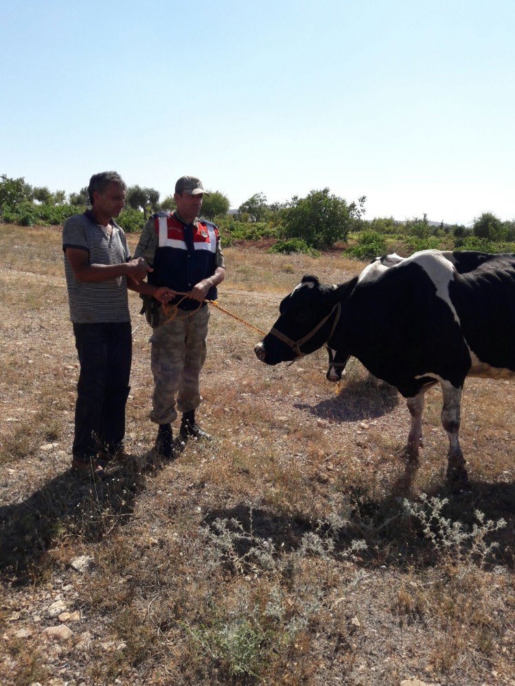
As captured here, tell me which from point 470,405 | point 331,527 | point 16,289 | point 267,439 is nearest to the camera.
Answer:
point 331,527

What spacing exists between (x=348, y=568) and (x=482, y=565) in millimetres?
820

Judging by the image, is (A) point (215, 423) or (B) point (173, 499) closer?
(B) point (173, 499)

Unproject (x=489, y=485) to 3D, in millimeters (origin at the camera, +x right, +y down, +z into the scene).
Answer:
(1945, 1196, 4188)

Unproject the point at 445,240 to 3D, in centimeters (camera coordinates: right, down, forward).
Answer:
(1789, -978, 4753)

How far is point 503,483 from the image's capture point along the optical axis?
4223mm

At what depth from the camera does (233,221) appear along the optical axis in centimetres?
5728

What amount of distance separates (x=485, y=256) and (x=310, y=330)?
1.73 metres

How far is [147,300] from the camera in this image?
13.5 ft

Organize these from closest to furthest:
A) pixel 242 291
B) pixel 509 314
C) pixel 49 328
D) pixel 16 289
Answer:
pixel 509 314
pixel 49 328
pixel 16 289
pixel 242 291

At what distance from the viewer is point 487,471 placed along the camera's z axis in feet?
14.5

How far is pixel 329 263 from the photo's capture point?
79.5 ft

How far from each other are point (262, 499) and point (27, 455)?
2.07 metres

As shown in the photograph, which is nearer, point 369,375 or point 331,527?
point 331,527

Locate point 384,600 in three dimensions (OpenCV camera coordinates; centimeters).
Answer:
(72, 145, 281)

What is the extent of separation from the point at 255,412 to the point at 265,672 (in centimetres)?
331

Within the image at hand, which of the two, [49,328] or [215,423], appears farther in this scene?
[49,328]

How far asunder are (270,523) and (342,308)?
1839 mm

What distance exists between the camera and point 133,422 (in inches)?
201

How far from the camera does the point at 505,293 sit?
418 centimetres

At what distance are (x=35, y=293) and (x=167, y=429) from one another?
8789 mm

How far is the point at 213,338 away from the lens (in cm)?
883

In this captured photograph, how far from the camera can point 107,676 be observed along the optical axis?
226cm
